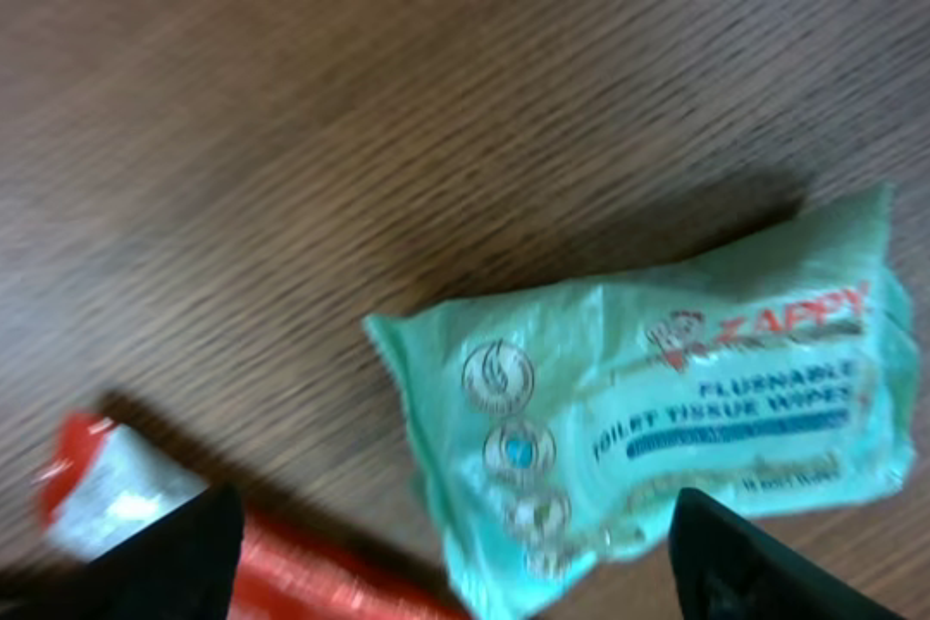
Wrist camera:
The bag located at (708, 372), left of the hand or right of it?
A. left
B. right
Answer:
B. right
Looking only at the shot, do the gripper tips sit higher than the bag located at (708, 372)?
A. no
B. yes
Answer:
A. no
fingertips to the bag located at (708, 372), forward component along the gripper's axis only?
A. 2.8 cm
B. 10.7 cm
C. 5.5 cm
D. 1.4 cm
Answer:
A. 2.8 cm
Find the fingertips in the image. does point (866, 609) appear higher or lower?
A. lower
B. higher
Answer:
A. lower
